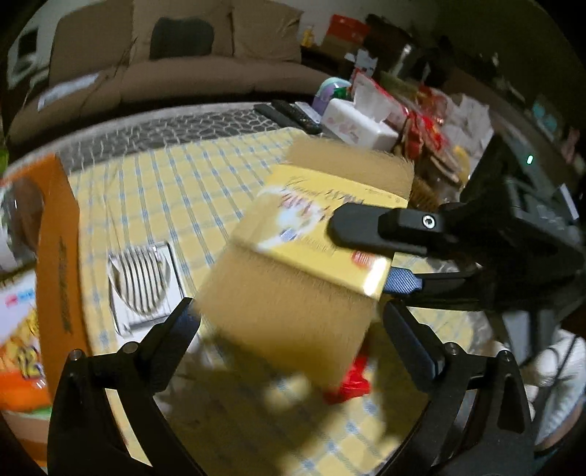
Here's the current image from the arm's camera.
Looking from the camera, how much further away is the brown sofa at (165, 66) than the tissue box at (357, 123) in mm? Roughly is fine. 254 mm
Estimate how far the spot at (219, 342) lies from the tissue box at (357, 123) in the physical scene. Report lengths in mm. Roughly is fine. 466 mm
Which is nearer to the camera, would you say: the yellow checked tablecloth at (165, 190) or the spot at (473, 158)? the yellow checked tablecloth at (165, 190)
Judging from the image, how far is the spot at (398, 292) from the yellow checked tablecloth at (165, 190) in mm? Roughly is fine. 290 mm
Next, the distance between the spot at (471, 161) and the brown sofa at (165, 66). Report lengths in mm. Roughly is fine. 1613 mm
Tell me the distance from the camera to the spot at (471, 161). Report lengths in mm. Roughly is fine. 901 mm
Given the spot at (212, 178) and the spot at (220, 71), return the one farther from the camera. the spot at (220, 71)
